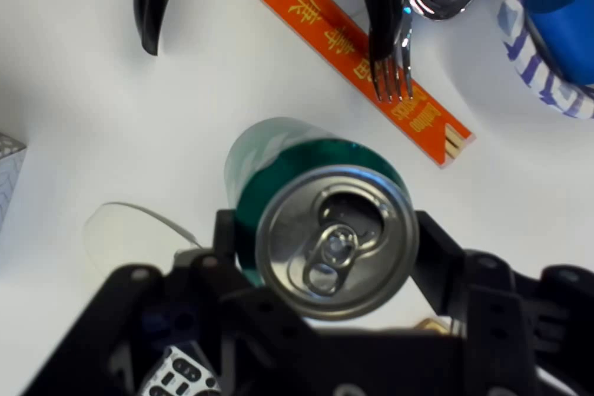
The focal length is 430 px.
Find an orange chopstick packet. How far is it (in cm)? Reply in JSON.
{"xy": [329, 42], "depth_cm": 27.0}
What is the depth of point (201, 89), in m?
0.28
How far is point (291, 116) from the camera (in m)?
0.28
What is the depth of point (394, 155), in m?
0.29
